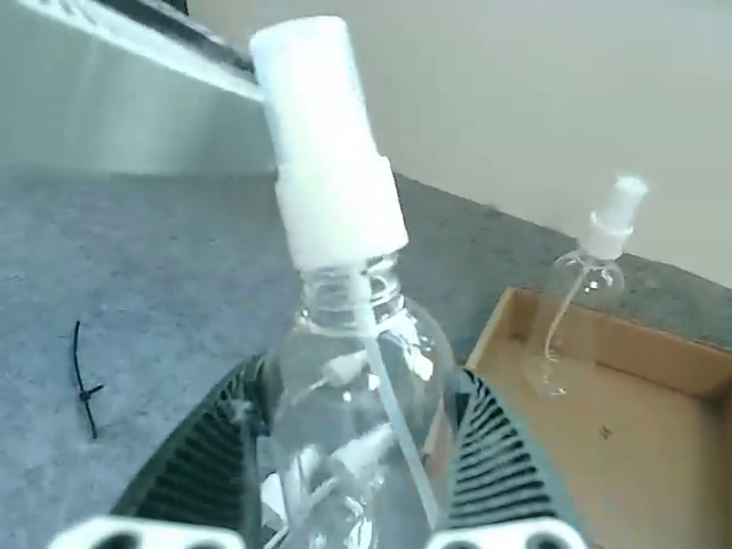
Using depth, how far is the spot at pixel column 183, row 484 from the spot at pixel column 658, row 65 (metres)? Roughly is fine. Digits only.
0.43

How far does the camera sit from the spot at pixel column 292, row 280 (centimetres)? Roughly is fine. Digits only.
42

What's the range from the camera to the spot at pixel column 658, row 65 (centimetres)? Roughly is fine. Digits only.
38

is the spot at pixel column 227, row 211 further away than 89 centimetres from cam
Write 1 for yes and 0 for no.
0

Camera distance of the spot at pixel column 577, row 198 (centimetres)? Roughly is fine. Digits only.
47

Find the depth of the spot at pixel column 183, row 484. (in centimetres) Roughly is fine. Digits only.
8

